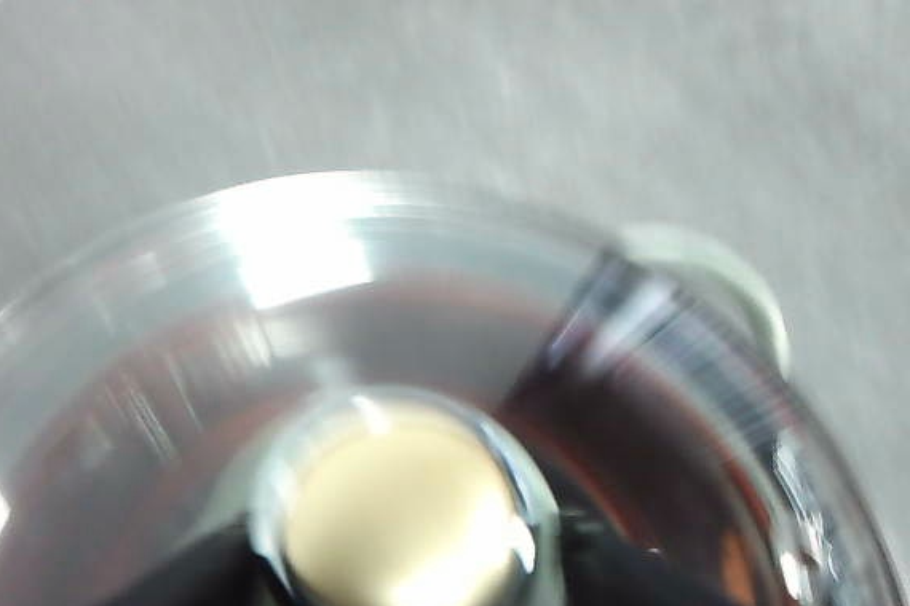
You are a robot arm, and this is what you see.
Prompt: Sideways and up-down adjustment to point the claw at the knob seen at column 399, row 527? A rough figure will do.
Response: Shift it 2 mm to the left and 5 mm up.

